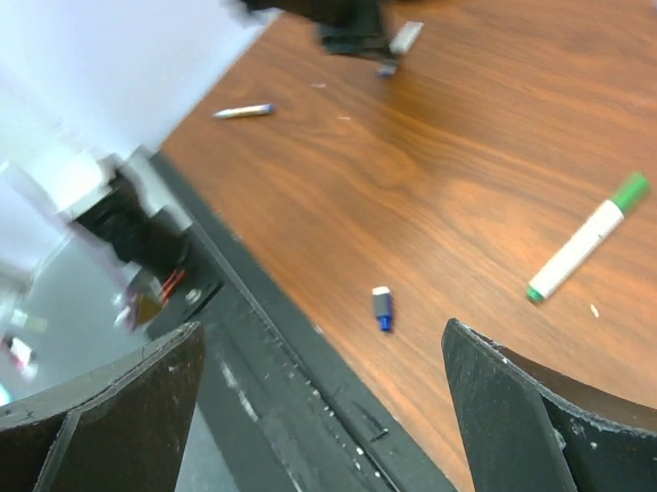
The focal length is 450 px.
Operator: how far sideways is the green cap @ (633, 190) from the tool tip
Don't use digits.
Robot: right: nine inches
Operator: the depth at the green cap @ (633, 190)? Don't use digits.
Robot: thirteen inches
